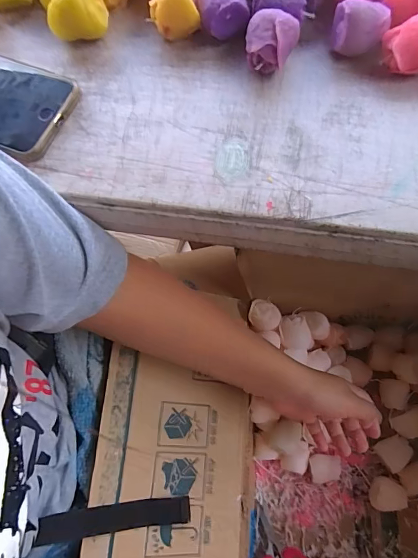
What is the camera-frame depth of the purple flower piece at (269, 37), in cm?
31.5
